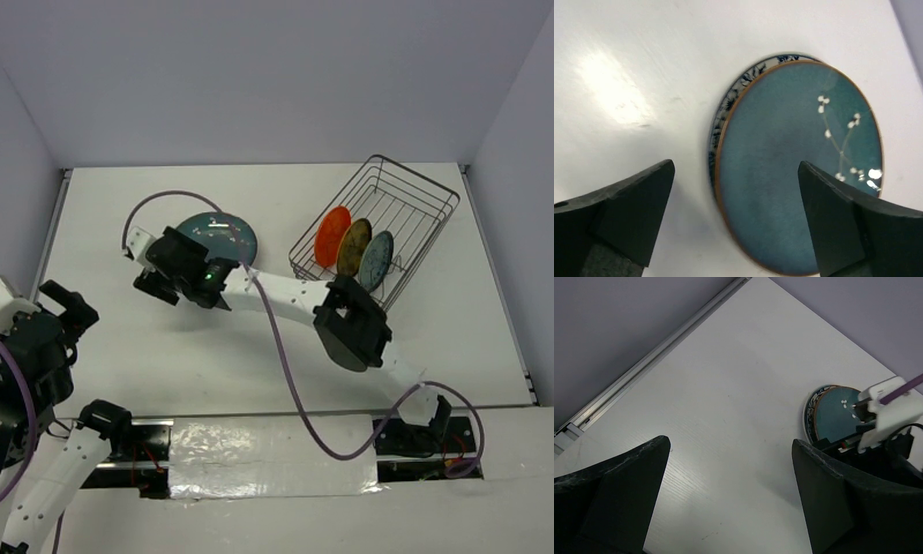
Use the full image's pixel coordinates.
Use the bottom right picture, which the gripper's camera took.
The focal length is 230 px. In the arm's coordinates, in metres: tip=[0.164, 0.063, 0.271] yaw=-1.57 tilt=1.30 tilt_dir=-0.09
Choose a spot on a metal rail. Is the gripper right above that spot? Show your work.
Metal rail: at (652, 358)
Where the gripper would land: (686, 486)
Error right in the picture ≈ -0.093 m
Error up in the picture ≈ 0.249 m
Picture right, in the arm's axes = (cos(yaw), sin(yaw)) = (cos(-1.57), sin(-1.57)) = (0.001, -1.000)
Picture up, in the arm's axes = (-sin(yaw), cos(yaw)) = (1.000, 0.001)
Move = error right · picture right + error up · picture up = -0.093 · (0.001, -1.000) + 0.249 · (1.000, 0.001) = (0.249, 0.093) m
Target = tip + move = (0.164, 0.063) + (0.249, 0.093) = (0.413, 0.156) m
Distance to move = √(0.249² + 0.093²) = 0.266 m
Lined up (within 0.02 m)? 0.266 ≥ 0.02, so no
